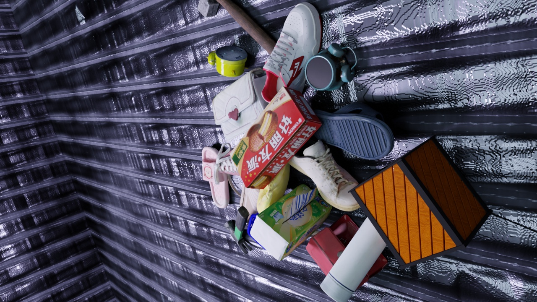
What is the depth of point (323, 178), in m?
0.836
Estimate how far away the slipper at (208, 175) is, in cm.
127.1
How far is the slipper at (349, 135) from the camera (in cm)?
81.2
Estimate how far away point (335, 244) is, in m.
0.873
